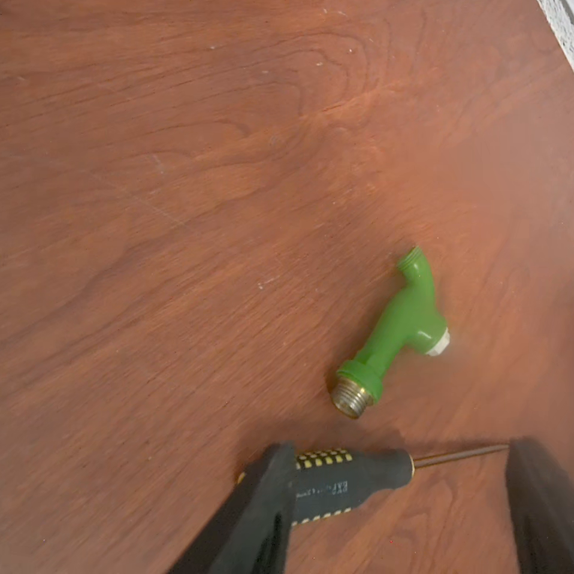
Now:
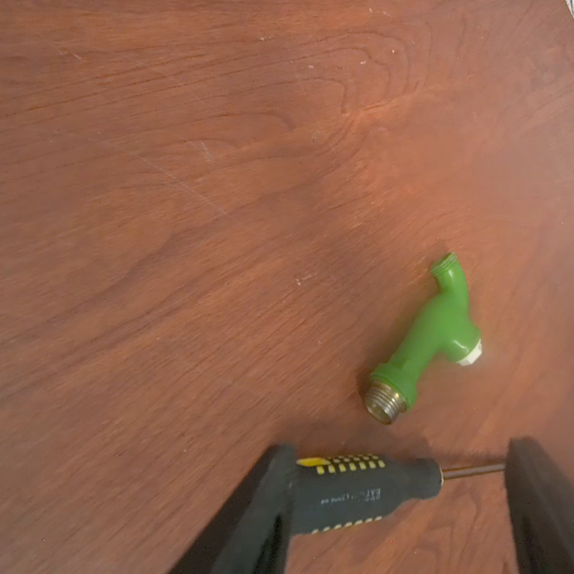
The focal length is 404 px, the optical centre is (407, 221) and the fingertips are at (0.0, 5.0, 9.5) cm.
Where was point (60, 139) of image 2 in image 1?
[7, 162]
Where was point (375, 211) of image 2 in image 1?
[338, 210]
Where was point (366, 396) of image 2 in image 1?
[334, 393]
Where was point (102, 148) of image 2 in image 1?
[51, 167]
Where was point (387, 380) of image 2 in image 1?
[352, 376]
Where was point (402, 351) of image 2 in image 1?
[368, 346]
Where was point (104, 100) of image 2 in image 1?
[50, 120]
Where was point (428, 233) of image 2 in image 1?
[393, 228]
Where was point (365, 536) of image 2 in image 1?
[339, 527]
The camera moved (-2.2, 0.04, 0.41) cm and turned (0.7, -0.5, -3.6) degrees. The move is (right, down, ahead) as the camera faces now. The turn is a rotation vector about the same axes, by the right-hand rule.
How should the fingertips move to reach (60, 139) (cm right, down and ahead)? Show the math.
Match in image 1: (7, 162)
Lens distortion: small
With the camera's turn undone = (7, 162) rotated by (-0.7, 0.5, 3.6) degrees = (19, 143)
Disparity in x = 19 − 60 = -41 px
Pixels from centre = 19 − 407 = -388 px
Depth = (focal length × move right − pixels from centre × move ahead) ÷ disparity = (404 × (-2.2) − (-388) × 0.41) ÷ (-41) = (-888.8 − (-159.08)) ÷ (-41) = -729.72 ÷ (-41) = 17.8 cm
Right of the camera ≈ -15.3 cm
Down from the camera ≈ -3.4 cm
From the fingertips = (right, down, depth) − fingertips = (-15.3, -3.4, 17.8) − (0.0, 5.0, 9.5) = (-15.3, -8.4, 8.3) cm
Would closing now pinch that exact spot? no
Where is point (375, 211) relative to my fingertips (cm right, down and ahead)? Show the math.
Match in image 1: (338, 210)
Lens distortion: small
With the camera's turn undone = (338, 210) rotated by (-0.7, 0.5, 3.6) degrees = (342, 211)
Disparity in x = 342 − 375 = -33 px
Pixels from centre = 342 − 407 = -65 px
Depth = (focal length × move right − pixels from centre × move ahead) ÷ disparity = (404 × (-2.2) − (-65) × 0.41) ÷ (-33) = (-888.8 − (-26.65)) ÷ (-33) = -862.15 ÷ (-33) = 26.1 cm
Right of the camera = (x − centre x) × depth ÷ focal length = (375 − 407) × 26.1 ÷ 404 = -2.1 cm
Down from the camera = (y − centre y) × depth ÷ focal length = (211 − 221) × 26.1 ÷ 404 = -0.6 cm
From the fingertips = (right, down, depth) − fingertips = (-2.1, -0.6, 26.1) − (0.0, 5.0, 9.5) = (-2.1, -5.6, 16.6) cm
Would closing now pinch that exact spot? no
